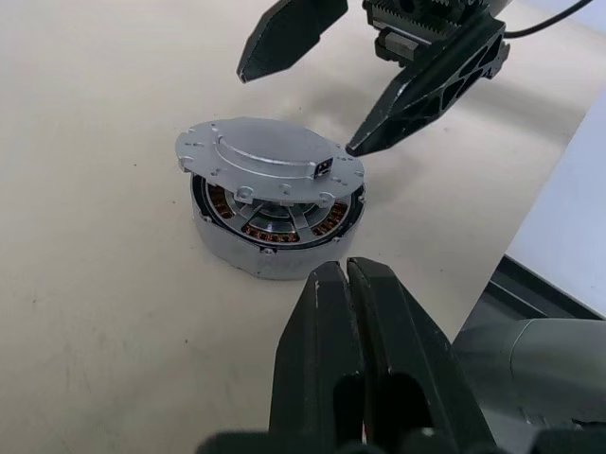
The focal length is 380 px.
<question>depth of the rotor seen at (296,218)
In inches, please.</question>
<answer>roughly 7 in</answer>
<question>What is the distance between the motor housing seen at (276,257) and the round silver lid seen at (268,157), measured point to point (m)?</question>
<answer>roughly 0.04 m</answer>
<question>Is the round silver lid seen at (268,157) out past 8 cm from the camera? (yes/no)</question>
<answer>yes</answer>
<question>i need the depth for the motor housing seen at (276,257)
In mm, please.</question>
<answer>roughly 167 mm</answer>
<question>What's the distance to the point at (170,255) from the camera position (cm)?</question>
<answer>roughly 18 cm</answer>
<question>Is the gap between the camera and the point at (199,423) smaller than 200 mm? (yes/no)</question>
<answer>yes</answer>
